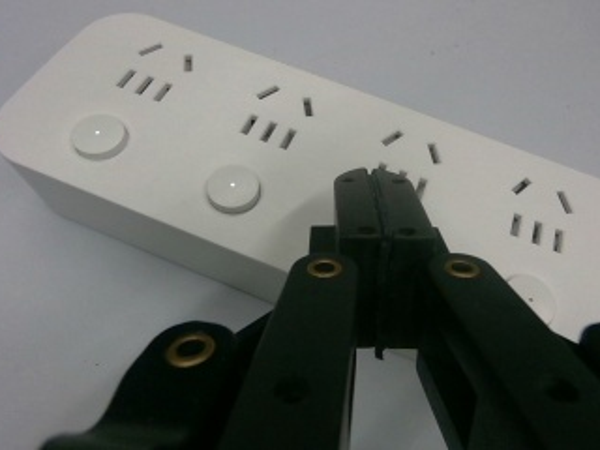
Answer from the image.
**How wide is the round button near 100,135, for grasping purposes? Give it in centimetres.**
1.5 cm

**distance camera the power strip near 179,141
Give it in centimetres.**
11.9 cm

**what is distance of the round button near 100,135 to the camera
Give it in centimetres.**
11.5 cm

